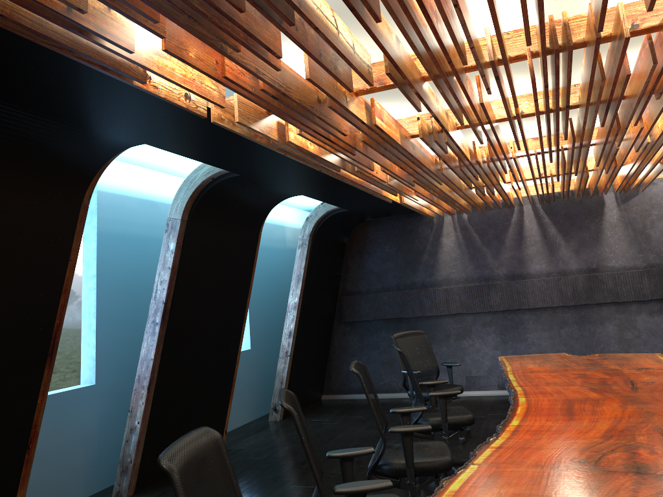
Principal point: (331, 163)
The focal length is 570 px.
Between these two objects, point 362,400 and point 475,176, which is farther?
point 362,400

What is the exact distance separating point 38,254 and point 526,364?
5075 millimetres

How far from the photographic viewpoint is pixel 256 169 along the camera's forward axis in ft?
18.6

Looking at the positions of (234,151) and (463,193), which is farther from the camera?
(463,193)

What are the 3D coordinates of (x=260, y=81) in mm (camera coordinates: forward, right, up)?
(3252, -406, 471)

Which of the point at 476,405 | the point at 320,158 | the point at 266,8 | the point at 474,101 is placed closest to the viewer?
the point at 266,8

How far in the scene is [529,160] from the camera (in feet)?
19.0

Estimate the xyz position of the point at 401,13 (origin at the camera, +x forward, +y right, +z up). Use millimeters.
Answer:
(2637, 323, 694)

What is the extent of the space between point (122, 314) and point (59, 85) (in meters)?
4.02

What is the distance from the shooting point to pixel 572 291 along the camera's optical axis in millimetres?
8888

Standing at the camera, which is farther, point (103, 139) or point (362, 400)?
point (362, 400)

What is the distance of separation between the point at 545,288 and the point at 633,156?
3.29 metres

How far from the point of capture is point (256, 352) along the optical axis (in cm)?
916

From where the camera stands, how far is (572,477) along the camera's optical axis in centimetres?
261

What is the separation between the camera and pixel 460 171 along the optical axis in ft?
21.0

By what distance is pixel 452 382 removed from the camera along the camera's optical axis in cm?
702

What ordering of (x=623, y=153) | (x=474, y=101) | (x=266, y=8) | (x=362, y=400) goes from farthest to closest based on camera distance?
(x=362, y=400)
(x=623, y=153)
(x=474, y=101)
(x=266, y=8)

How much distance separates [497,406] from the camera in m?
8.17

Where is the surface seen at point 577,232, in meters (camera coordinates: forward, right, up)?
(9.03, 3.92, -1.10)

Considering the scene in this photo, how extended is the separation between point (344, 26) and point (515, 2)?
4.99ft

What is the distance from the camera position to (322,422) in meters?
8.13

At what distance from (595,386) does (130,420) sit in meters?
4.37

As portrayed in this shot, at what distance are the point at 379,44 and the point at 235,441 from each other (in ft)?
21.4
